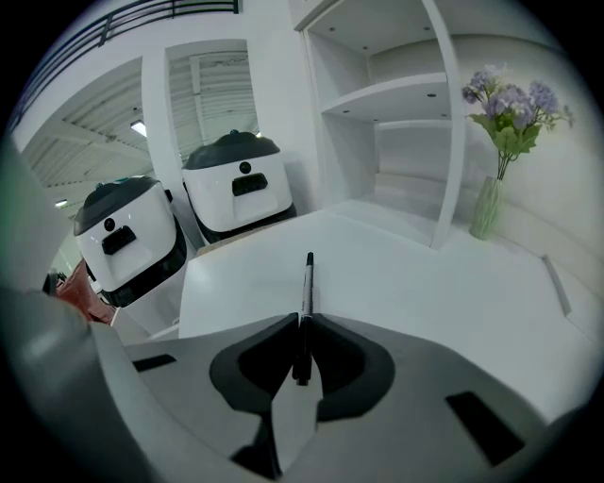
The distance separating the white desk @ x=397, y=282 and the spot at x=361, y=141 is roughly 0.414 meters.
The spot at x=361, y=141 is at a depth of 0.353 meters.
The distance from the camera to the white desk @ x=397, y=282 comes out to 0.156 meters.
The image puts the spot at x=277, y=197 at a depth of 0.724 meters.
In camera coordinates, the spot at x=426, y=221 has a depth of 0.267 meters.
